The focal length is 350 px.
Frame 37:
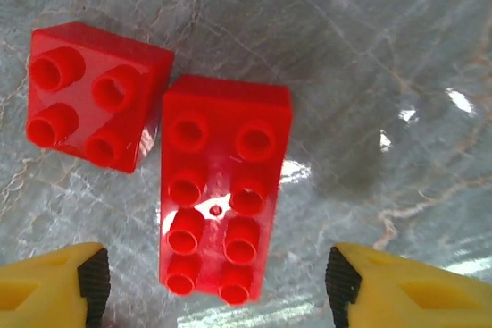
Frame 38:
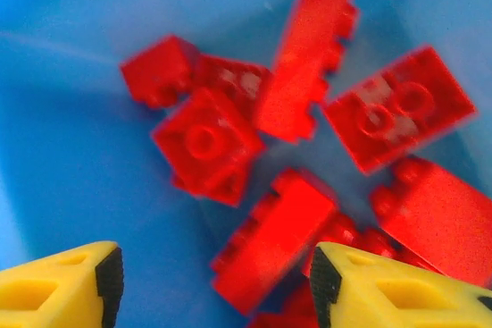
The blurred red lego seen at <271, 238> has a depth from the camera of 14.5 cm.
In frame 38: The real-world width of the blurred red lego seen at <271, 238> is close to 2.4 cm.
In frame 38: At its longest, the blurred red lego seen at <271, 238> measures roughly 6.2 cm.
